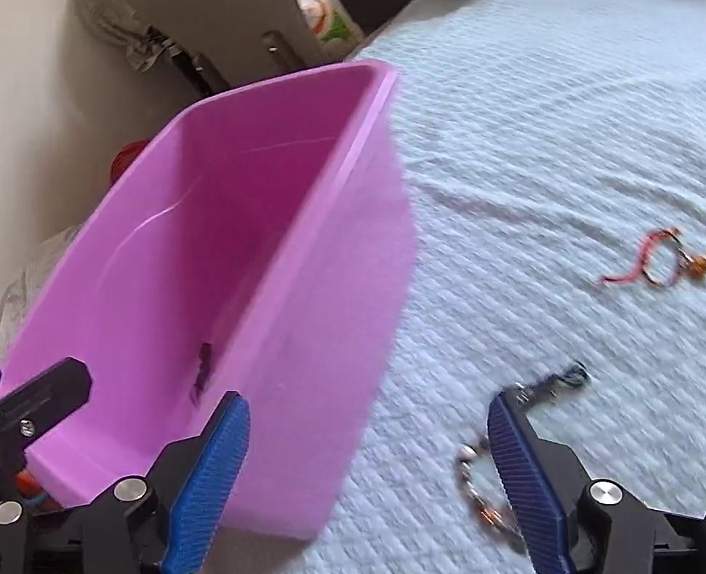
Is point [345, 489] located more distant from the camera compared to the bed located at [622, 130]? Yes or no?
No.
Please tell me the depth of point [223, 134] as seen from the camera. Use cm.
It's about 42.6 centimeters away.
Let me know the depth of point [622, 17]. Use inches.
Point [622, 17] sits about 23.6 inches away.
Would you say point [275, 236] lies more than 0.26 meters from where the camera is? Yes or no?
Yes.
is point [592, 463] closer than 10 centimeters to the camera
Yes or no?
No.
